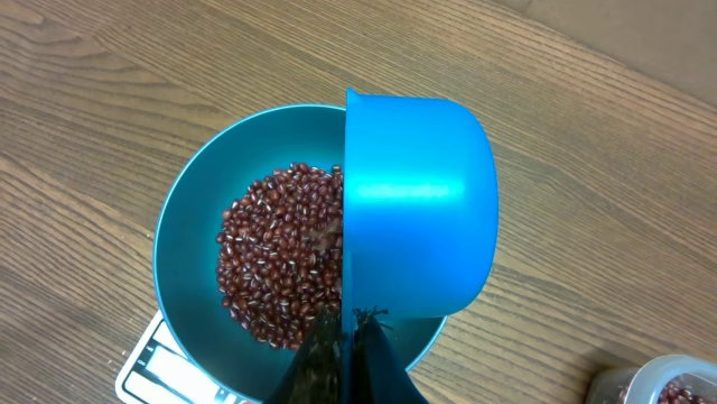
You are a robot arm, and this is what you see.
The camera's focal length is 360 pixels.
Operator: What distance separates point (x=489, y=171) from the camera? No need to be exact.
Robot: about 11 cm
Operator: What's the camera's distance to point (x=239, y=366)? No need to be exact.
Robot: about 20 cm
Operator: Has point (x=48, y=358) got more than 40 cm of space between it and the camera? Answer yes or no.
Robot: no
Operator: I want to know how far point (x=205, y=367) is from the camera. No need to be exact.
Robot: about 18 cm
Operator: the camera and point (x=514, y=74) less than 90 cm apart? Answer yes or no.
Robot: yes
